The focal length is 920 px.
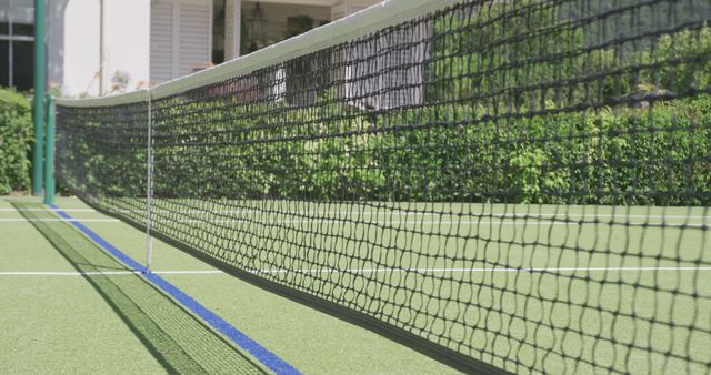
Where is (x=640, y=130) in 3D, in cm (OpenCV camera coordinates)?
(83, -17, 267)

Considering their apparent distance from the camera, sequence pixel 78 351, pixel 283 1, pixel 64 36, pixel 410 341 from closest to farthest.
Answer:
1. pixel 410 341
2. pixel 78 351
3. pixel 64 36
4. pixel 283 1

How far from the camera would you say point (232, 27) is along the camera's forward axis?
20.4 m

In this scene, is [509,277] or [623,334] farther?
[509,277]

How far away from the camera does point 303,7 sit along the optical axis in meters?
23.6

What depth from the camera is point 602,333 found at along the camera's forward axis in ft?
17.3

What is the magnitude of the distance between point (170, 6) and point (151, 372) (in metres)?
17.5

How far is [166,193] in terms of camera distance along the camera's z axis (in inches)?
366

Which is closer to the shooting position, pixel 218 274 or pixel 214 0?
pixel 218 274

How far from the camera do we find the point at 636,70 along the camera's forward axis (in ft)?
8.61

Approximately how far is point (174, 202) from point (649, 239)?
5.59m

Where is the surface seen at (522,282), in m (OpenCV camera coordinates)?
(1.29, 0.73, 7.12)

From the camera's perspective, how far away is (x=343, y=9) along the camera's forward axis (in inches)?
816

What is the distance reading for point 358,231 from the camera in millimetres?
10891

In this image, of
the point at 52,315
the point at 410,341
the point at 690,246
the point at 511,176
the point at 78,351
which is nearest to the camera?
the point at 410,341

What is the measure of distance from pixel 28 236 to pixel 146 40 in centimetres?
947

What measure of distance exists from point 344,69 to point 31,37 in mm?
14042

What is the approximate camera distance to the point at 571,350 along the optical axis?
478cm

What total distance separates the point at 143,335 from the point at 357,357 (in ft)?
3.92

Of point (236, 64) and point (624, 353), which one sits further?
point (236, 64)

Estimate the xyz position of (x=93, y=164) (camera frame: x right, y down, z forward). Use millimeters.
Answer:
(-3201, -279, 11258)

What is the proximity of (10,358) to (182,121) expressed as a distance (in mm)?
3148

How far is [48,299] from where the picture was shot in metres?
5.94
